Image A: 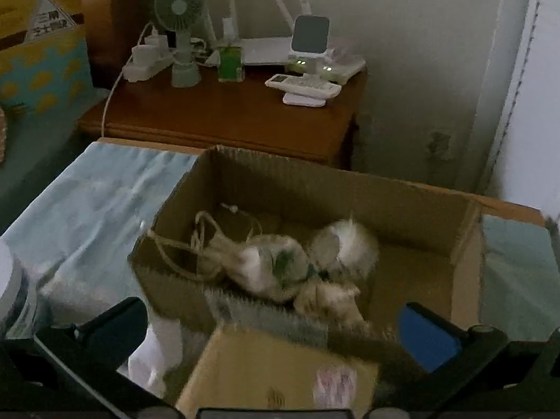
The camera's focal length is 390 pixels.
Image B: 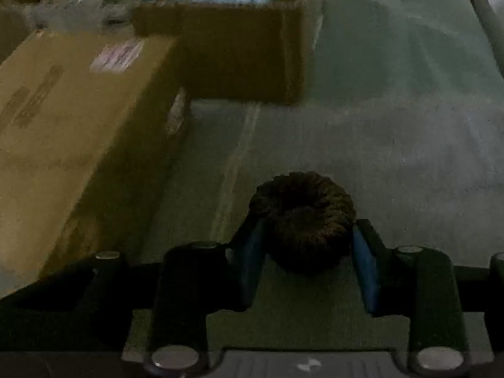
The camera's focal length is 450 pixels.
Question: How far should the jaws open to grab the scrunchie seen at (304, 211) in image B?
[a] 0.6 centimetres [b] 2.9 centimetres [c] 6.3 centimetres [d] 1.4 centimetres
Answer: [b] 2.9 centimetres

